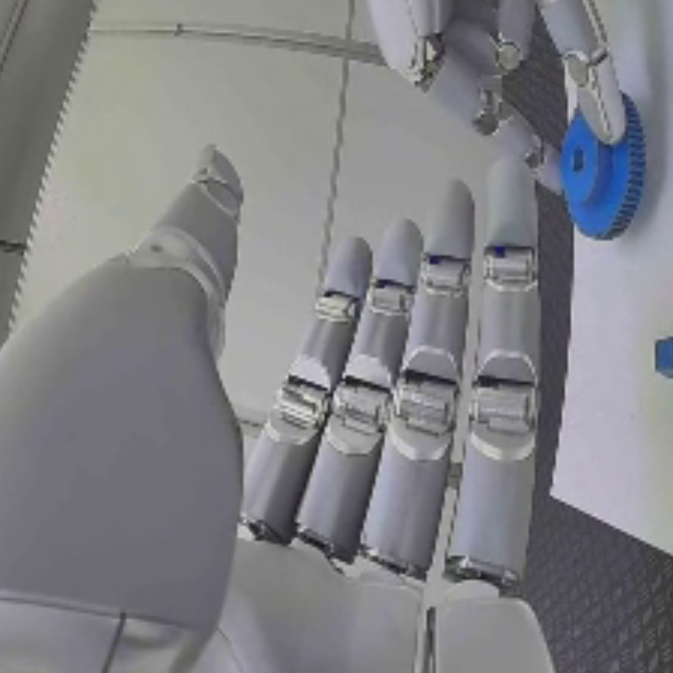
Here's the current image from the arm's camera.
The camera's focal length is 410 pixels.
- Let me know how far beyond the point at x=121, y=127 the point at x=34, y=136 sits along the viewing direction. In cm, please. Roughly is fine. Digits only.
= 23
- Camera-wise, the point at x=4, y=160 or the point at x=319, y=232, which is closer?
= point at x=319, y=232
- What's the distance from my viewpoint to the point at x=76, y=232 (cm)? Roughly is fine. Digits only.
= 91
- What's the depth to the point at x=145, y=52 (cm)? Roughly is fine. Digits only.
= 93
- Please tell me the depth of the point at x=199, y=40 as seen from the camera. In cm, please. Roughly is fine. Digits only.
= 93
